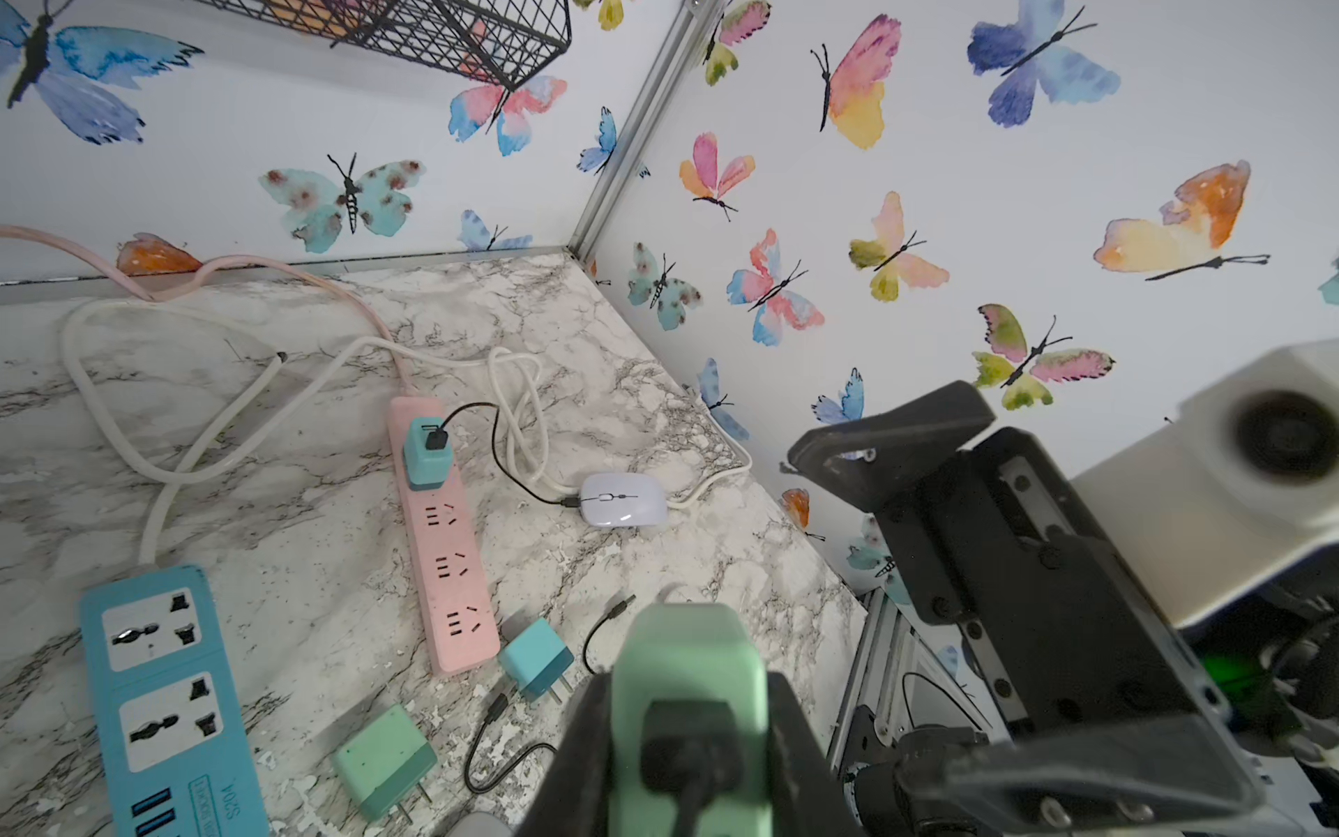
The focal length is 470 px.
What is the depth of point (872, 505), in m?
0.185
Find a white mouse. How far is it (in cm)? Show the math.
Pixel: (621, 498)
Endpoints: (621, 472), (624, 526)
Size in pixels = sqrt((624 - 621)^2 + (526 - 472)^2) = 54 px
True size ≈ 5.6 cm
Distance from the camera = focal length * true size / size in pixels = 470 * 5.6 / 54 = 48.7 cm
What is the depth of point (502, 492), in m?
0.467
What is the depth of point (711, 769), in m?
0.071
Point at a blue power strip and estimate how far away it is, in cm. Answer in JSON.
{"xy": [178, 765], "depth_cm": 24.0}
